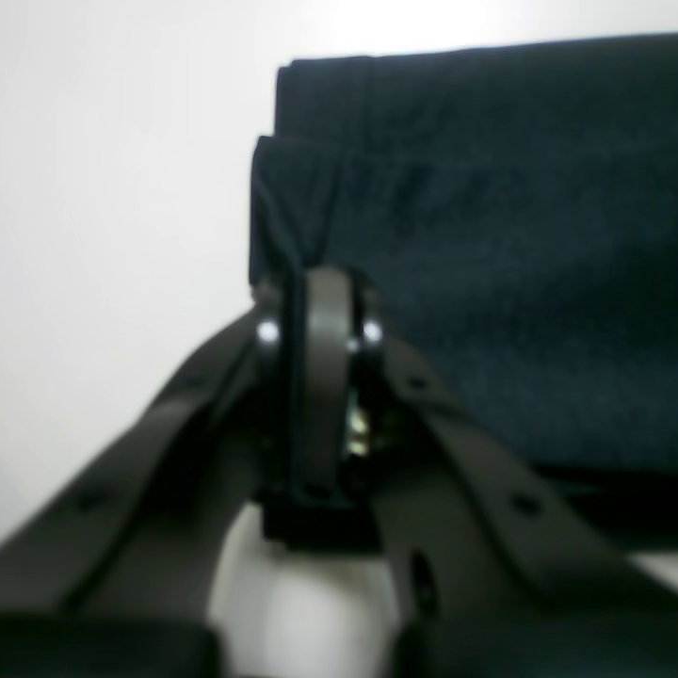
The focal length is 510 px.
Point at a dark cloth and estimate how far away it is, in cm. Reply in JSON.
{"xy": [606, 203], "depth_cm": 12.1}
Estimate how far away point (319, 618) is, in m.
0.149
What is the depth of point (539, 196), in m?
0.125
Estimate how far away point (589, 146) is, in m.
0.127
